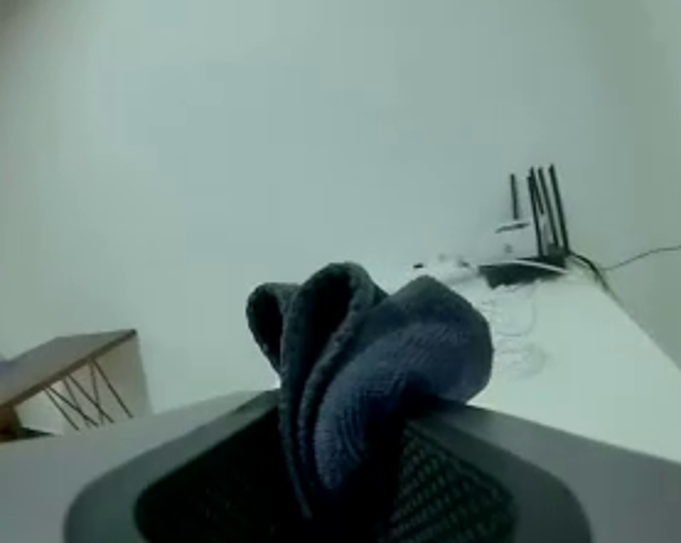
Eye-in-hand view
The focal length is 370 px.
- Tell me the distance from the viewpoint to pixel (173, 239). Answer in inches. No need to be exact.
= 46
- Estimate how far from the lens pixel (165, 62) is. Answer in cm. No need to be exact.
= 98
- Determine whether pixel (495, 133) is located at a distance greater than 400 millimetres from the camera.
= yes
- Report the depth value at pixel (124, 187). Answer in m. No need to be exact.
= 1.14
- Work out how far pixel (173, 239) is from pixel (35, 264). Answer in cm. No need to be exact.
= 79
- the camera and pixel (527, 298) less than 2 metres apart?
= yes
